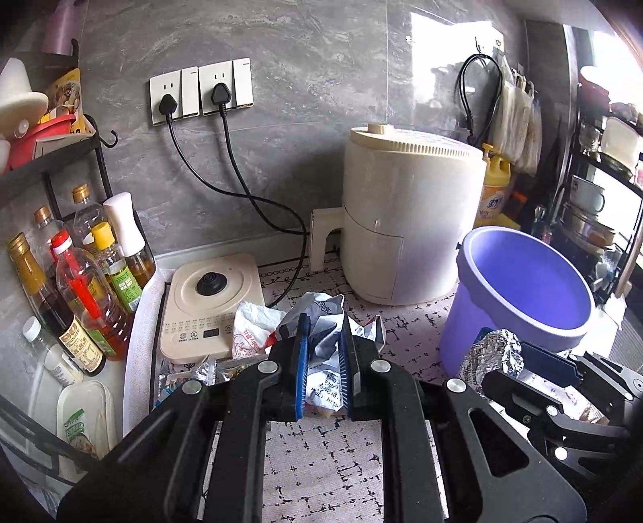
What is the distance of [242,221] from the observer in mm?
456

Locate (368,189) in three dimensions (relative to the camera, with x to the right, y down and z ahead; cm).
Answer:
(6.0, -8.6, 29.9)

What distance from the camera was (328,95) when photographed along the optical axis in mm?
374

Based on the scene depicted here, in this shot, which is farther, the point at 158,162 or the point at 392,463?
the point at 158,162

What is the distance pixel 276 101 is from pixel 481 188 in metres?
0.354

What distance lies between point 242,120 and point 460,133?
505mm

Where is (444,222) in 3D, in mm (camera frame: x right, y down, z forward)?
(163, -47, 297)

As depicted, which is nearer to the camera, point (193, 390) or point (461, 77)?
point (193, 390)

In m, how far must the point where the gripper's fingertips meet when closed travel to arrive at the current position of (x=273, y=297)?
0.295

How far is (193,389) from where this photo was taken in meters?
0.063

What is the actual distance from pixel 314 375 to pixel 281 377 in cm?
5.3

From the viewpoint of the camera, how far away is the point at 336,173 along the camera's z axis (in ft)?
1.530

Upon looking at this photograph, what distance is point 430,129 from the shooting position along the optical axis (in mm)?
466

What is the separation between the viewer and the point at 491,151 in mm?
489

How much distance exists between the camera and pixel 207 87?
295 millimetres

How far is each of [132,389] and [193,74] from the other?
0.472 metres

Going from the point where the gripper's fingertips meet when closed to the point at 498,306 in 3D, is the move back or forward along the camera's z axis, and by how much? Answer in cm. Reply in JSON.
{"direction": "forward", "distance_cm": 3.5}

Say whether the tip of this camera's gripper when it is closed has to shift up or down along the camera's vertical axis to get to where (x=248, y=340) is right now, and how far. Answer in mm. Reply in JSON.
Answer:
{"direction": "down", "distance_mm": 71}

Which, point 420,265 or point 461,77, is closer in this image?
point 420,265

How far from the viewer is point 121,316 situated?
283mm

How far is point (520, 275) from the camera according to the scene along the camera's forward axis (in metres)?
0.275

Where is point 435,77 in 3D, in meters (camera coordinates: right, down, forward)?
(0.254, -0.400, 0.394)

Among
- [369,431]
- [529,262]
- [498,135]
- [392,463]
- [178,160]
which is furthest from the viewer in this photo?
[498,135]

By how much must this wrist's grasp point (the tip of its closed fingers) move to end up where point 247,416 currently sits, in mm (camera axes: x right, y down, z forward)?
(-20, 8, -76)

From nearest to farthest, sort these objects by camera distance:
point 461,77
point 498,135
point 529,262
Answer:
point 529,262 < point 461,77 < point 498,135

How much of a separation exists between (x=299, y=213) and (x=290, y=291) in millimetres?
161

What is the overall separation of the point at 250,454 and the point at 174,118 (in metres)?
0.440
